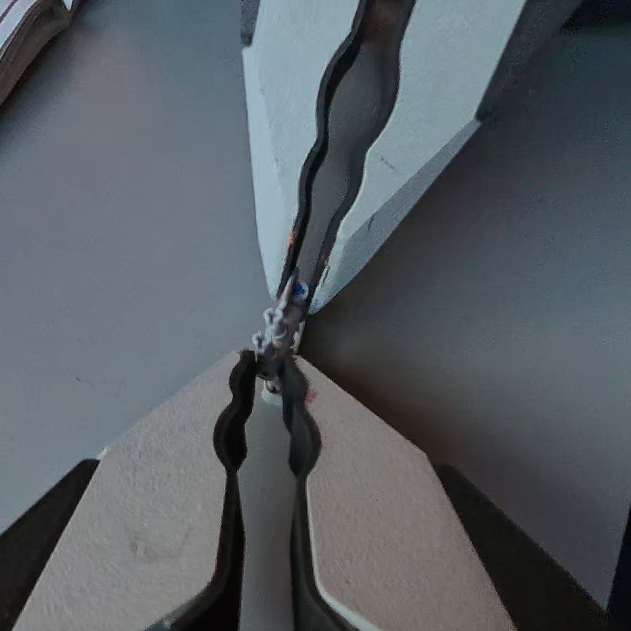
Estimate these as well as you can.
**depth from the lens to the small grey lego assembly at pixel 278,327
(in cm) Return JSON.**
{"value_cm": 14.6}

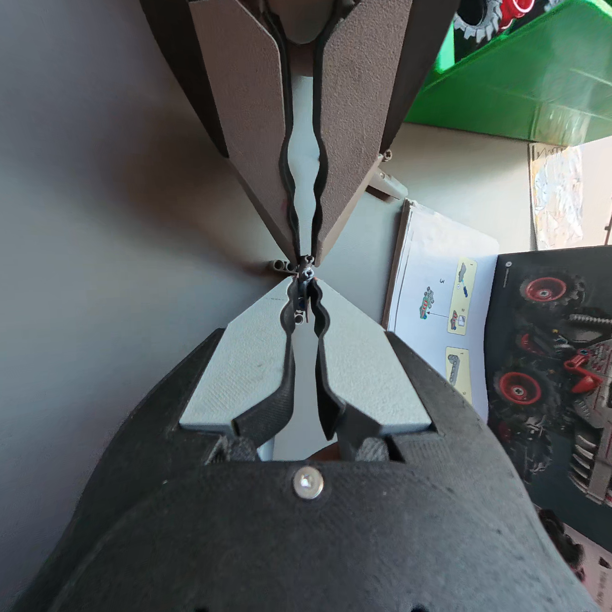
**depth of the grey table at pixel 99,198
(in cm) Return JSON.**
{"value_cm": 12.2}

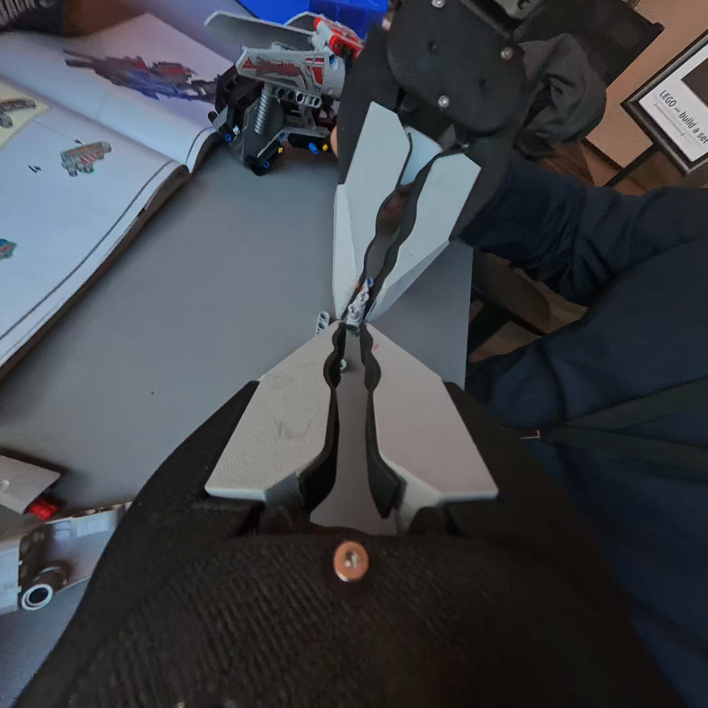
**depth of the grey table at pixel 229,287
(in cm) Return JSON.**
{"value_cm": 19.0}

